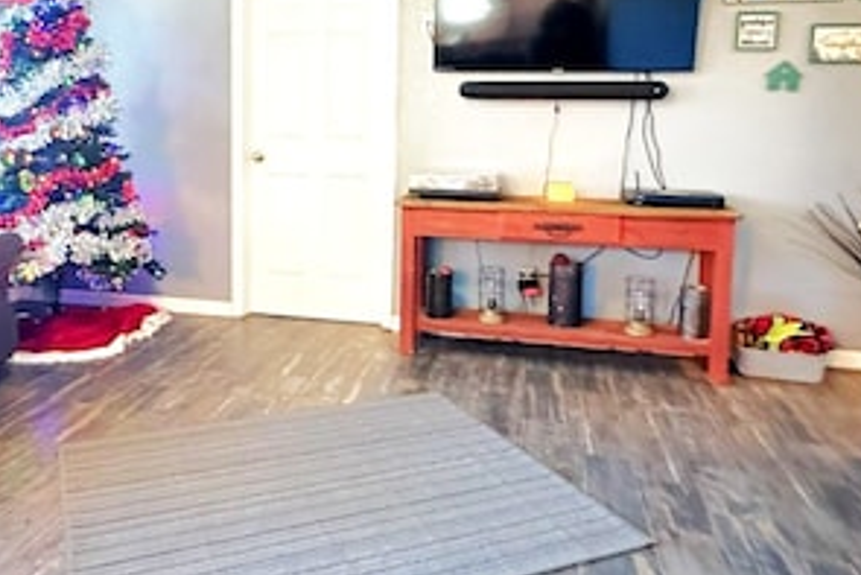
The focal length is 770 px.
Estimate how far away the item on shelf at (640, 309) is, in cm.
376.0
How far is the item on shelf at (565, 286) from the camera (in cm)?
377.9
